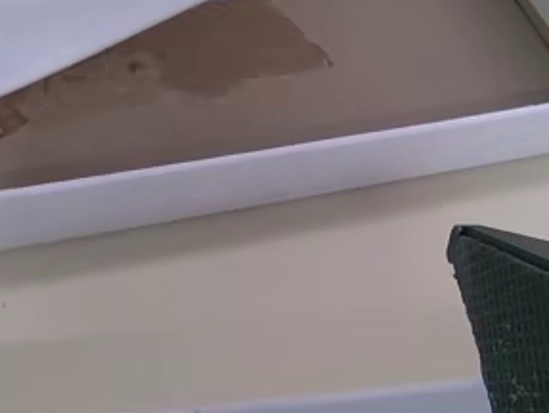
> What's the camera's distance to the spot at (x=440, y=169)?
A) 1.8 cm B) 4.0 cm C) 18.8 cm D) 8.7 cm
C) 18.8 cm
> Please tell me the depth of the spot at (x=213, y=100) as seen from the camera.
A) 10.8 cm B) 18.5 cm
B) 18.5 cm
> which is nearer, the spot at (x=121, y=335) or the spot at (x=387, y=169)
A) the spot at (x=387, y=169) B) the spot at (x=121, y=335)
B) the spot at (x=121, y=335)
> Camera-to-spot at (x=312, y=226) range?
A) 10.3 cm B) 17.2 cm C) 28.6 cm
B) 17.2 cm
> What is the depth value of the spot at (x=169, y=90)?
A) 10.9 cm B) 18.4 cm
B) 18.4 cm
> what depth is the spot at (x=266, y=260) at
A) 10.7 cm B) 4.5 cm C) 16.5 cm D) 6.9 cm
C) 16.5 cm
> Estimate the distance that separates the spot at (x=169, y=90) and the spot at (x=266, y=260).
A) 1.2 cm B) 10.4 cm C) 2.5 cm D) 5.1 cm
D) 5.1 cm
